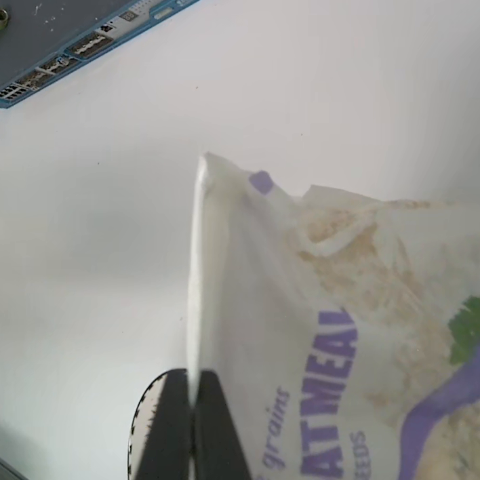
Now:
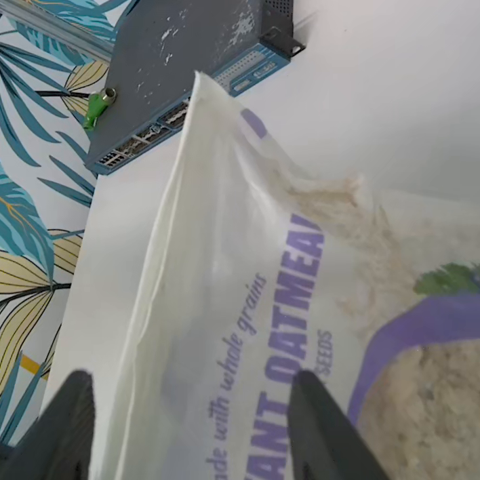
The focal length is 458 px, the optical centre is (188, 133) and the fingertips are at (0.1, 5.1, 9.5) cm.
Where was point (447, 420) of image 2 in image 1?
out of view
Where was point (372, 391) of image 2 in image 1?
out of view
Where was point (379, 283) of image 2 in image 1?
[415, 367]
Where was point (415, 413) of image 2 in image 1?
out of view
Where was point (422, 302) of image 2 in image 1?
[457, 372]
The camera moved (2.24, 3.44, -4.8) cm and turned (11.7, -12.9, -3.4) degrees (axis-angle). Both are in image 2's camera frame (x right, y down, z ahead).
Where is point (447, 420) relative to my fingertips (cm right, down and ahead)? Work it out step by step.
In image 1: out of view, so can't triangulate
Depth ~ 13.3 cm
Right of the camera ~ 7.6 cm
Down from the camera ~ 7.8 cm
Offset = (right, down, depth) - fingertips = (7.6, 7.8, 13.3) - (0.1, 5.1, 9.5) = (7.5, 2.7, 3.8) cm
Between the fingers? no
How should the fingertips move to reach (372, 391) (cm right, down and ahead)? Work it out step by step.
In image 1: out of view, so can't triangulate
Depth ~ 12.9 cm
Right of the camera ~ 5.2 cm
Down from the camera ~ 6.8 cm
Offset = (right, down, depth) - fingertips = (5.2, 6.8, 12.9) - (0.1, 5.1, 9.5) = (5.1, 1.7, 3.4) cm
Between the fingers? no
